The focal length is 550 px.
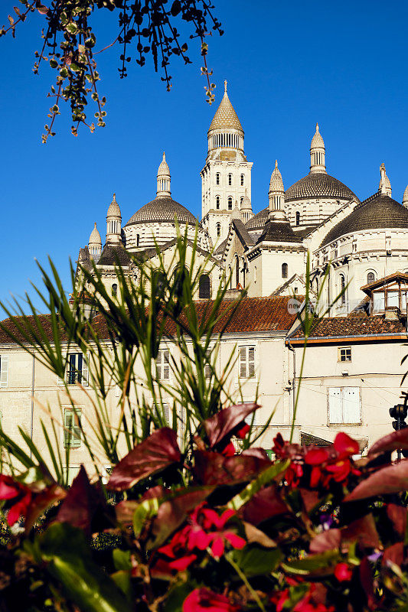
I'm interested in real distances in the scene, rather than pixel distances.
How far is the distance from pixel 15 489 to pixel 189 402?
69 cm

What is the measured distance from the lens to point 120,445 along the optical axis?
64.4 ft

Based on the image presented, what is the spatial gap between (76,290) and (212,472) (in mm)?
826

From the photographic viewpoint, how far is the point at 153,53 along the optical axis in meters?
4.36

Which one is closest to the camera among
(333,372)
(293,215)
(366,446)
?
(366,446)

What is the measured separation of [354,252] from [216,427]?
1875 inches

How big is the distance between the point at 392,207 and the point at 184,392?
5103 cm

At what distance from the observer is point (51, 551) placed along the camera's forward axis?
1107 mm

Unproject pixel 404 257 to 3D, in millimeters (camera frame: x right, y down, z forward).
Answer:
(16992, -4118, 46219)

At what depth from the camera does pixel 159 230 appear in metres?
79.5

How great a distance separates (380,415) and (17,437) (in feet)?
45.0

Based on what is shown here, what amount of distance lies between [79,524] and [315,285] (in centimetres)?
4935

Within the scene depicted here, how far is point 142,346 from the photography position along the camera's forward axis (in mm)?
1844

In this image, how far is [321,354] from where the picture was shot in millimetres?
20703

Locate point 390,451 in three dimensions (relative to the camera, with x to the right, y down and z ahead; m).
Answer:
(0.49, 0.38, 1.42)

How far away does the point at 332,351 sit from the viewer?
67.6ft

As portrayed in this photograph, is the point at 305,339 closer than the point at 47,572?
No

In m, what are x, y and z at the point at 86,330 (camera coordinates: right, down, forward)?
(-0.44, 0.09, 2.02)

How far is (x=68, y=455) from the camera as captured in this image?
160 centimetres

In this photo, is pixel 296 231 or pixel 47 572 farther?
pixel 296 231

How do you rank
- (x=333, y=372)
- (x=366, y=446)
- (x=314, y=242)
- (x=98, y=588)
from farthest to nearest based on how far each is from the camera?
1. (x=314, y=242)
2. (x=333, y=372)
3. (x=366, y=446)
4. (x=98, y=588)

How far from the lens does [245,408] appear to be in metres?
1.50
